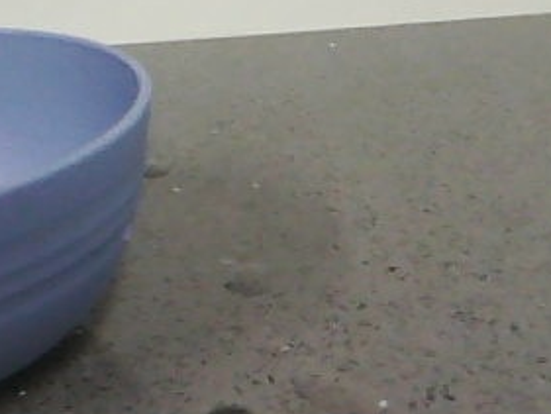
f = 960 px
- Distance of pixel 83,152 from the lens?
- Around 21 cm.
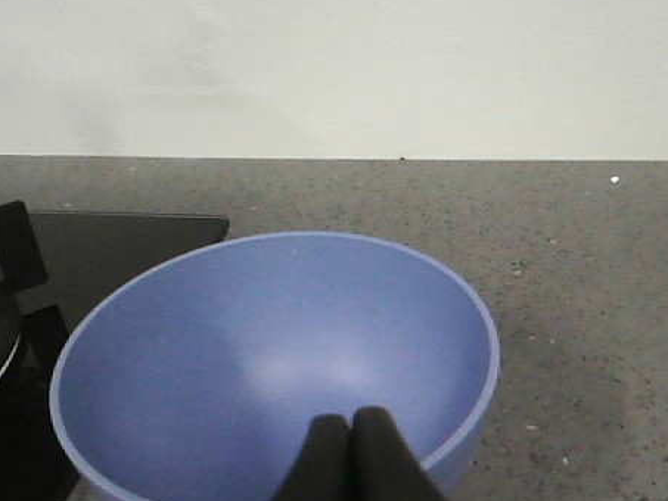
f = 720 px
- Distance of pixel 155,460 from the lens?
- Around 26 cm.
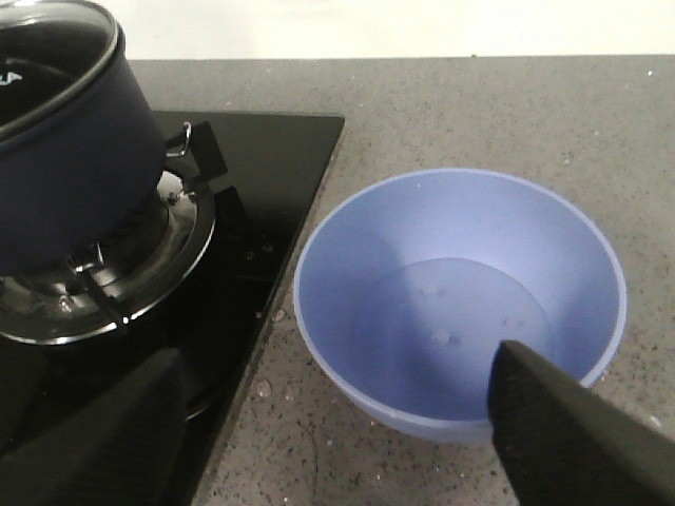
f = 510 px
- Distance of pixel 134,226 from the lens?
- Around 34 cm.
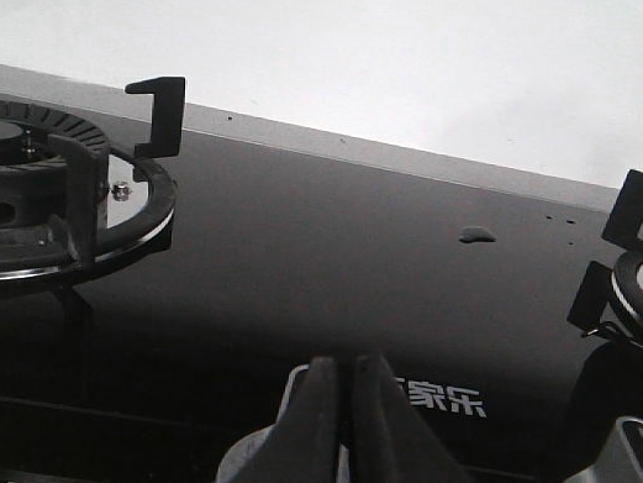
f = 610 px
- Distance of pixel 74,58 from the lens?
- Around 54 cm.
